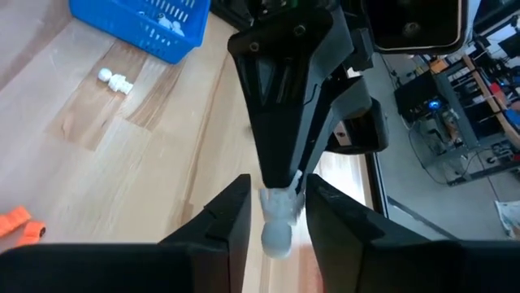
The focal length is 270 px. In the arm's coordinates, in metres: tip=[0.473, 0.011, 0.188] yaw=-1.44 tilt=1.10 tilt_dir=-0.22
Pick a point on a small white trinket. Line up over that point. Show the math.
Small white trinket: at (276, 224)
Where the gripper would land: (284, 189)
Gap right in the picture: about -0.002 m
Gap up in the picture: about -0.013 m
Picture right, in the arm's axes = (cos(yaw), sin(yaw)) = (cos(-1.44), sin(-1.44)) = (0.130, -0.991)
Picture up, in the arm's axes = (-sin(yaw), cos(yaw)) = (0.991, 0.130)
Move = gap right * picture right + gap up * picture up = -0.002 * (0.130, -0.991) + (-0.013) * (0.991, 0.130) = (-0.013, 0.000) m
Target = tip + move = (0.473, 0.011) + (-0.013, 0.000) = (0.460, 0.011) m
Distance to move = sqrt((-0.013)^2 + 0.000^2) = 0.013 m
Lined up to begin with (within 0.02 m)? 0.013 < 0.02, so yes
